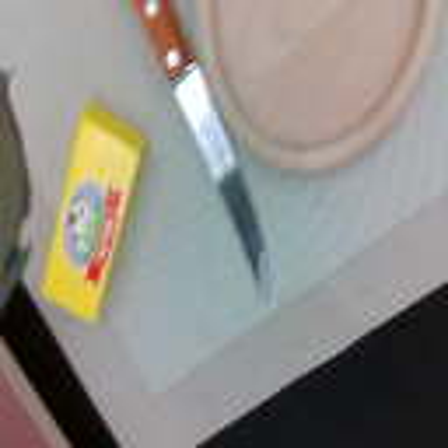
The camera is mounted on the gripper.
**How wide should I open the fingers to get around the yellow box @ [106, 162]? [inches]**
1.4in

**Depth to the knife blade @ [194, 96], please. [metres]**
0.241m

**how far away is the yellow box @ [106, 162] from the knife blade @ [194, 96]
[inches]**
2.2in

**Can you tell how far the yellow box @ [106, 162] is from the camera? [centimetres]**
24.0cm

